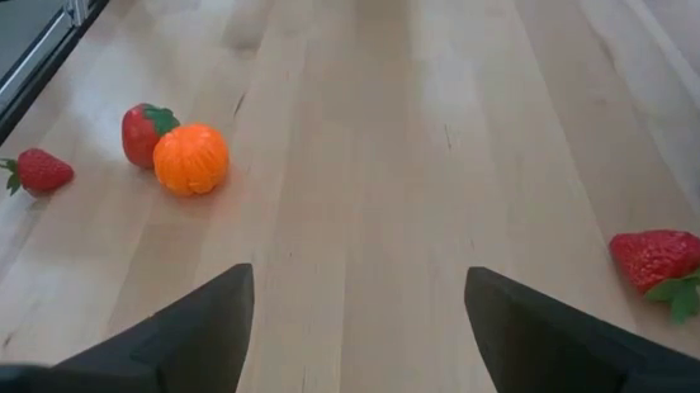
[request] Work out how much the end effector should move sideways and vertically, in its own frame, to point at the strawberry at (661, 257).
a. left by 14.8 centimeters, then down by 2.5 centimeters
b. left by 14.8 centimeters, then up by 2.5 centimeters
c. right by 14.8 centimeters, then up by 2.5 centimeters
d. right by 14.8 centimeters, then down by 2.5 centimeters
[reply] d
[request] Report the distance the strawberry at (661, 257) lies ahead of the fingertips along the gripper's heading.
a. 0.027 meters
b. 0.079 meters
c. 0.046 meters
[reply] b
